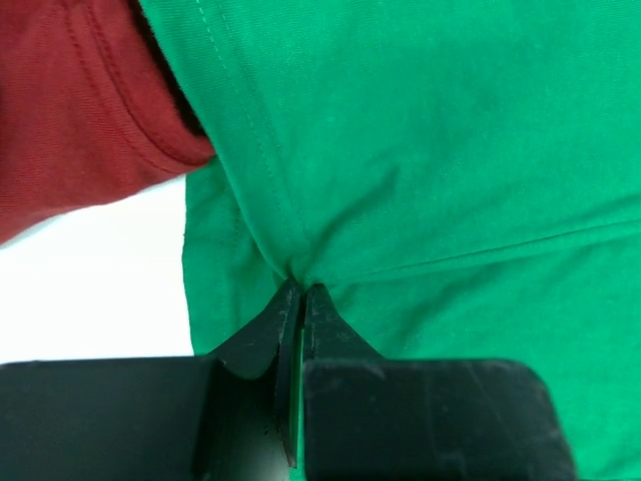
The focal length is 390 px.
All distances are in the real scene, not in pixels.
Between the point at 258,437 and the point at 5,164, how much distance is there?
12.2cm

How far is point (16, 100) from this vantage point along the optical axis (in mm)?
117

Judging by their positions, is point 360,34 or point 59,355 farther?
point 59,355

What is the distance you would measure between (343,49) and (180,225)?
0.289 feet

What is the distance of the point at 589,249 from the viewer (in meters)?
0.151

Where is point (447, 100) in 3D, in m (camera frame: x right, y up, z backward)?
(0.042, 0.049, -0.132)

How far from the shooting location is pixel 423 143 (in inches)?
5.31

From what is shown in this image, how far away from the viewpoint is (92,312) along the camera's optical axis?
16.6cm

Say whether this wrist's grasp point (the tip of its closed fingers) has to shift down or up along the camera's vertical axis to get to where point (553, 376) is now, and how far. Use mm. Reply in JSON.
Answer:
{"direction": "down", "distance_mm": 39}

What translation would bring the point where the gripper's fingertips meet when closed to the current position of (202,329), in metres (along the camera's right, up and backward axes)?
(-0.043, -0.017, -0.009)

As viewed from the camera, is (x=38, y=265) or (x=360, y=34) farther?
(x=38, y=265)

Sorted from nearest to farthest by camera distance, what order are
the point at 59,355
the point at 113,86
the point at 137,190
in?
the point at 113,86 < the point at 137,190 < the point at 59,355

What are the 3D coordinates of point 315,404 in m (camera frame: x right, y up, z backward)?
(-0.001, -0.013, -0.031)

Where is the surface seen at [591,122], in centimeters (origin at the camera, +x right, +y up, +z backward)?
(9.4, 4.3, -13.5)

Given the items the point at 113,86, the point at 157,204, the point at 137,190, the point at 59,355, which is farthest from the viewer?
the point at 59,355

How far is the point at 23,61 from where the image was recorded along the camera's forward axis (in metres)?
0.115

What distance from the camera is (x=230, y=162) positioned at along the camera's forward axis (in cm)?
12.7

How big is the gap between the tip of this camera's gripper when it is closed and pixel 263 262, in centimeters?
2.0

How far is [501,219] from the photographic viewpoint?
0.143 metres

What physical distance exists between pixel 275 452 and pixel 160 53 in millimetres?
111

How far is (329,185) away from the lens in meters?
0.138

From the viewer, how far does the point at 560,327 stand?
0.522ft

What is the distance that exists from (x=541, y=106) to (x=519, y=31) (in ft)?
0.084

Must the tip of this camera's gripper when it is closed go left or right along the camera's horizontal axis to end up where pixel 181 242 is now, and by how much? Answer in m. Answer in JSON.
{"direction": "left", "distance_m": 0.051}

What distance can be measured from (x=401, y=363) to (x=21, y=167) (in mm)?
136

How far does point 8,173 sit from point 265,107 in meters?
0.083
